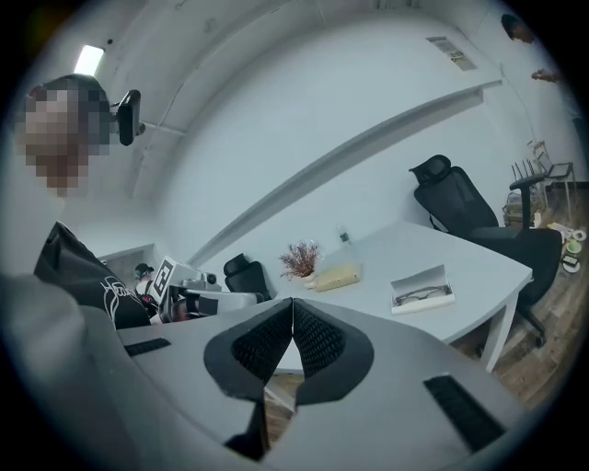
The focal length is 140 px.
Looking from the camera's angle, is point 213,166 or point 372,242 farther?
point 213,166

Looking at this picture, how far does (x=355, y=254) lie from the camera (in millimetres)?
867

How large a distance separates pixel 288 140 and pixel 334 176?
1.596ft

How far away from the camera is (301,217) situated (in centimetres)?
125.3

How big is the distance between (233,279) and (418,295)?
1.647 meters

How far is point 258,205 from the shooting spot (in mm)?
1305

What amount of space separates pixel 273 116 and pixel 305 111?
288 millimetres

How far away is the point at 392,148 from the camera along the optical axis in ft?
2.951

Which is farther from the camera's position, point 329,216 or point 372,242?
point 329,216

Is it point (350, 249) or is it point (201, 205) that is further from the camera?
point (201, 205)

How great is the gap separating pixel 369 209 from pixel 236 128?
1.494 m

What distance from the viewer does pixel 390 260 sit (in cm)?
55.4

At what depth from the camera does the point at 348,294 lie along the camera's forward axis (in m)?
0.510

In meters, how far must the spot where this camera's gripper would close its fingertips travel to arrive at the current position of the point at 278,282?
1.454

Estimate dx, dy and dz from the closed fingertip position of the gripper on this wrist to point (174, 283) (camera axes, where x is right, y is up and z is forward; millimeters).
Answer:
(-167, -22, 52)

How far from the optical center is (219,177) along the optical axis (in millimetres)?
1322

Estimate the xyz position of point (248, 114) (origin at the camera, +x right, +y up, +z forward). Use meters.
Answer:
(-0.456, 1.167, 1.095)

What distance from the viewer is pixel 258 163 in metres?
1.148

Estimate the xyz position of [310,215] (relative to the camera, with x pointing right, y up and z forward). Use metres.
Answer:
(0.146, 0.150, 1.224)

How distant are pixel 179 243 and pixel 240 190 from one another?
1.533 meters

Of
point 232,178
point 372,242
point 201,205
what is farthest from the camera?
point 201,205

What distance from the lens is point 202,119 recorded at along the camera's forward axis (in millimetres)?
1293

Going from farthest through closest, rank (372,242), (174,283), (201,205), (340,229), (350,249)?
(201,205) → (340,229) → (350,249) → (372,242) → (174,283)

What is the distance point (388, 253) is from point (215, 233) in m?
1.614

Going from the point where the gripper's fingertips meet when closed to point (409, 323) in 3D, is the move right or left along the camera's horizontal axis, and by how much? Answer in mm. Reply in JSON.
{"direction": "right", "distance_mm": 280}

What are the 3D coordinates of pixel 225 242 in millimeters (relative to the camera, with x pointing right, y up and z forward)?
(-860, -123, 1625)

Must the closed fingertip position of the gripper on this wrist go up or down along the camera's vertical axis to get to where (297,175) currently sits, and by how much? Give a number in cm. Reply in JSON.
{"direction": "up", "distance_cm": 52.4}
